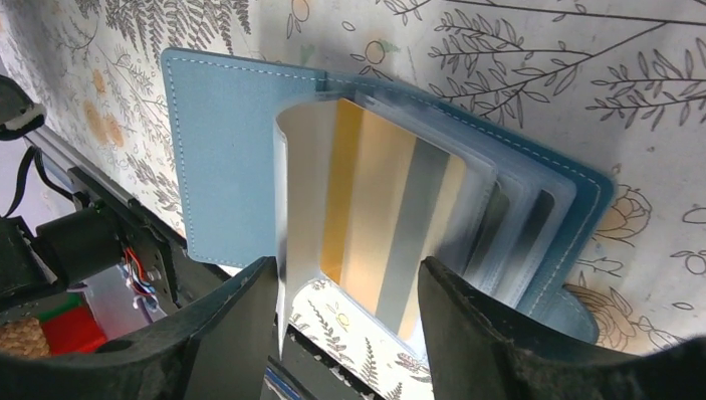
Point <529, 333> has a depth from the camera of 8 centimeters.
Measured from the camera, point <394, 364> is 22 centimeters away.
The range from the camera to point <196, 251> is 20 centimeters.
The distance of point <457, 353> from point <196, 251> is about 15 centimeters.
